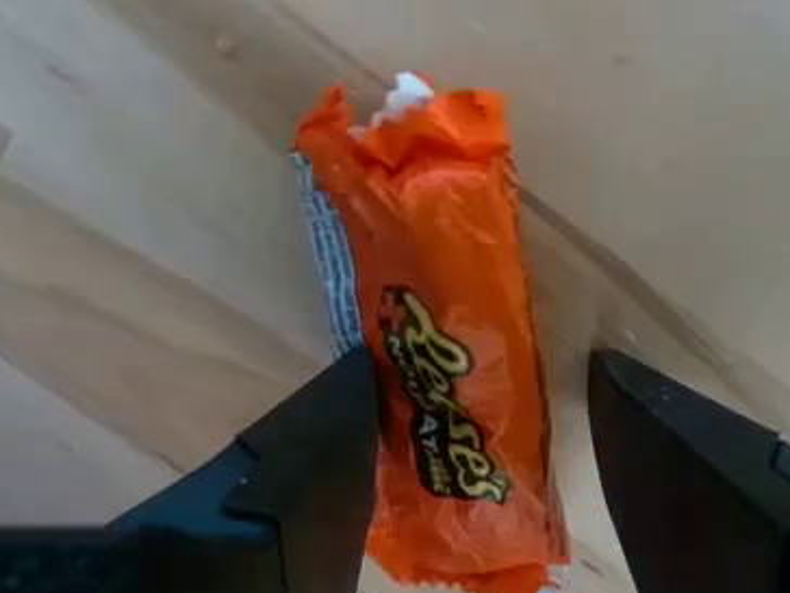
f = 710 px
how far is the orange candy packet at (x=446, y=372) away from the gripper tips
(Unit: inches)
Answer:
0.8 inches.
